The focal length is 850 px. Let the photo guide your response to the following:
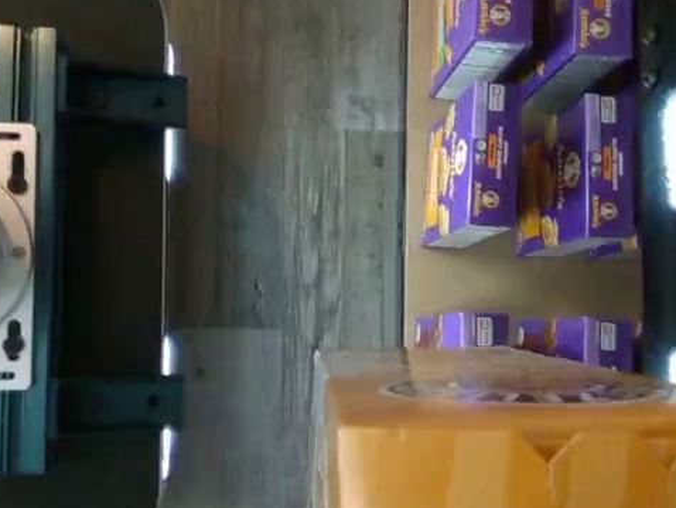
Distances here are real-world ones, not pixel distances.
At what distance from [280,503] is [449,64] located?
1.760ft

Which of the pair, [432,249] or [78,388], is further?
[432,249]

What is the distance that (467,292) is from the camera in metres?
0.983

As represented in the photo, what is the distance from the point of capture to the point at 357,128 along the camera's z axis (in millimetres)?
1063

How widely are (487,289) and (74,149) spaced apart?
50.2cm

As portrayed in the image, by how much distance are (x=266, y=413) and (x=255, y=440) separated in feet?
0.110

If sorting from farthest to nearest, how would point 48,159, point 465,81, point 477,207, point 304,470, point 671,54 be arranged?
point 304,470 > point 465,81 > point 477,207 > point 48,159 > point 671,54

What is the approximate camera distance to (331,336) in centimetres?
103.2

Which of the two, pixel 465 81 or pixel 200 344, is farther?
pixel 200 344

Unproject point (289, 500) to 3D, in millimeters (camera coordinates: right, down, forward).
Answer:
(-57, 290, 1005)

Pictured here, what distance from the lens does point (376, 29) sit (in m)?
1.080

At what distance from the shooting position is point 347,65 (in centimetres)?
107.1

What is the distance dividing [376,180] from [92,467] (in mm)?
526

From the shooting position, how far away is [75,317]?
0.675 m

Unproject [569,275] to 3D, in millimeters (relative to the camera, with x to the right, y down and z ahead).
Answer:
(272, 25, 998)

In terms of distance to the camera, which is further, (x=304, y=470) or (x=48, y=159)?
(x=304, y=470)

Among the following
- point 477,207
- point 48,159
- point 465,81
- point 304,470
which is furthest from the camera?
point 304,470

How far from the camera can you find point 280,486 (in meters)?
1.006

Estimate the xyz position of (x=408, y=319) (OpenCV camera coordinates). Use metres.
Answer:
(0.081, 0.075, 0.978)

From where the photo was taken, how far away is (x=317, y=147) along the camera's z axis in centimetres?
105.5

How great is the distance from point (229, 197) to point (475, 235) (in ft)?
1.068

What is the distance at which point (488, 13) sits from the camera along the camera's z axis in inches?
31.95

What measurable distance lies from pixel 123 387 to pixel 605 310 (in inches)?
23.35
